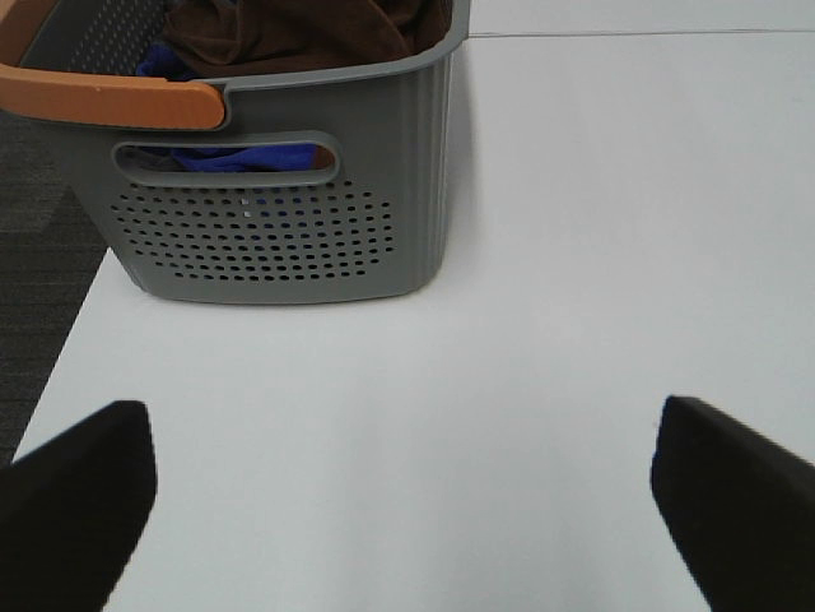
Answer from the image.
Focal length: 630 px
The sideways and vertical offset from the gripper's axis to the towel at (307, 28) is 7.0 cm left and 7.9 cm up.
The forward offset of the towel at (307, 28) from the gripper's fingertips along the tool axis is 43.0 cm.
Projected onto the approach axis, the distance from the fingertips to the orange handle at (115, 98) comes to 21.7 cm.
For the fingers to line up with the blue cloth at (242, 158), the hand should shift 10.8 cm left.
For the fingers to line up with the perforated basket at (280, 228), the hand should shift 7.2 cm left.
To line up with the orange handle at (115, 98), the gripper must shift left.
